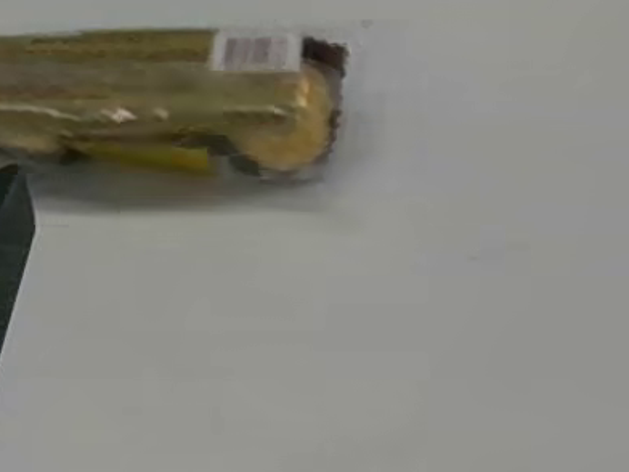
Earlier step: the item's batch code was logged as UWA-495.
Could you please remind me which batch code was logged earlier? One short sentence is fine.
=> The batch code logged earlier was UWA-495.
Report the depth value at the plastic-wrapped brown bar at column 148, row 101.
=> The plastic-wrapped brown bar at column 148, row 101 sits about 29.8cm away.
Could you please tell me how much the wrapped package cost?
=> I'm sorry, but I can't tell its price from the photo.
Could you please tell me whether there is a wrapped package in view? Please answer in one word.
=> Yes
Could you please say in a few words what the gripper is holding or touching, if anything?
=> Nothing that can be seen
